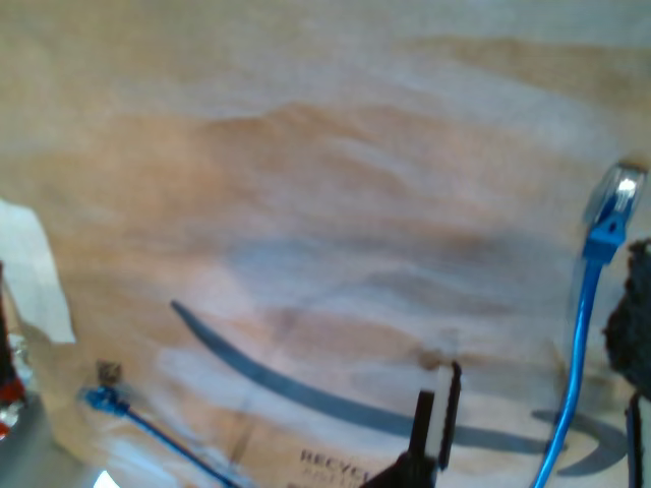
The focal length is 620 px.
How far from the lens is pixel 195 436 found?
46.6 cm

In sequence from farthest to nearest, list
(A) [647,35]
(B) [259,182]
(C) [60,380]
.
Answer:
(C) [60,380] → (B) [259,182] → (A) [647,35]

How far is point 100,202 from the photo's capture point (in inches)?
12.85

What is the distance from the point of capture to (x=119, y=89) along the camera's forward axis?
0.893 feet

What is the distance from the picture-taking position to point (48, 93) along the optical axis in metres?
0.287

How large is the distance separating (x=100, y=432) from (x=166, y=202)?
0.286m

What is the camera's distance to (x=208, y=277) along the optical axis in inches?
13.25

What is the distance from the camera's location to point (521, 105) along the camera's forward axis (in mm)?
217

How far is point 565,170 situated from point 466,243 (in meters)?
0.053

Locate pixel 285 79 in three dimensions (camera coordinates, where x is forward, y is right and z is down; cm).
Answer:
(24.1, -1.5, -6.5)

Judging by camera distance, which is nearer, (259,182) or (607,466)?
(259,182)

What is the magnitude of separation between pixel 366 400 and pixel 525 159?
18.9 cm

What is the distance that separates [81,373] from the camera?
1.491ft

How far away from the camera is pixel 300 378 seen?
37.2 cm

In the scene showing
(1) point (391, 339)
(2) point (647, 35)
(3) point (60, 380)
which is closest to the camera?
(2) point (647, 35)

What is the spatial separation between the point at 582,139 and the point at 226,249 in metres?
0.176

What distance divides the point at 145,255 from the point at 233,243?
6.1cm

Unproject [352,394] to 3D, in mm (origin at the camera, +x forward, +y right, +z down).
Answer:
(366, 17, 87)

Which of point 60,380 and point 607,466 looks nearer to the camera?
point 607,466

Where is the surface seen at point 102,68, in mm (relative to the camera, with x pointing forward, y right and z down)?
(268, -95, -77)

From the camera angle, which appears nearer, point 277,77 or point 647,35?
point 647,35

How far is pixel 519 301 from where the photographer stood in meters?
0.276

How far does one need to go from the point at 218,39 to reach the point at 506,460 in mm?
276
